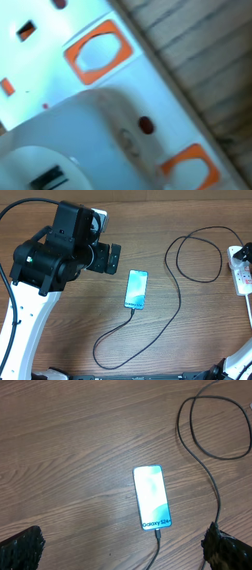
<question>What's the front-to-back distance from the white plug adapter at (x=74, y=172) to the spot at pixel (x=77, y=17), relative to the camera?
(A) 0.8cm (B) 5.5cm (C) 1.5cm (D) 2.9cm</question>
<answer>(D)</answer>
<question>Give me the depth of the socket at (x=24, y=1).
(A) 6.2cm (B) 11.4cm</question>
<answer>(B)</answer>
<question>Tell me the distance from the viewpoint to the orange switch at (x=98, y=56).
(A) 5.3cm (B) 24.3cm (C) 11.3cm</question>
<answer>(C)</answer>
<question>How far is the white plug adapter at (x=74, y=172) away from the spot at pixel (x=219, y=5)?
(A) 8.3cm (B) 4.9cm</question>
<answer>(A)</answer>
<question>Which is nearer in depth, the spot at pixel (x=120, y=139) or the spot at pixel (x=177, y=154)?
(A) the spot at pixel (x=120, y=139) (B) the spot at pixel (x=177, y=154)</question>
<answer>(A)</answer>
